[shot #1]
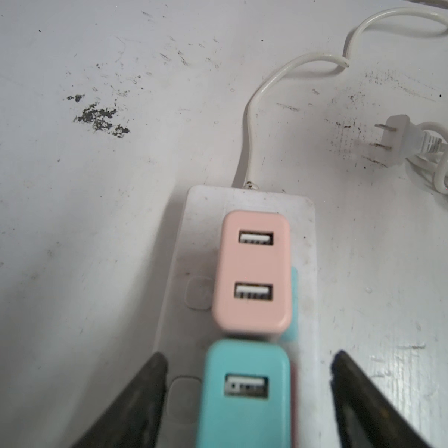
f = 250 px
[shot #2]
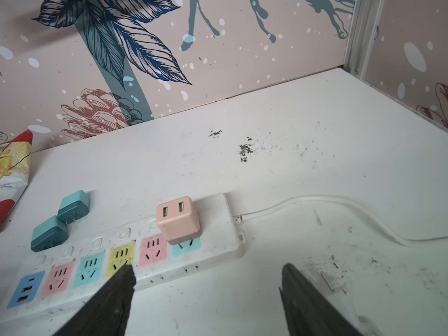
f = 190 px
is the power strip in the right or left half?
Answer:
left
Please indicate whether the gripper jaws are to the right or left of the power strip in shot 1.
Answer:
left
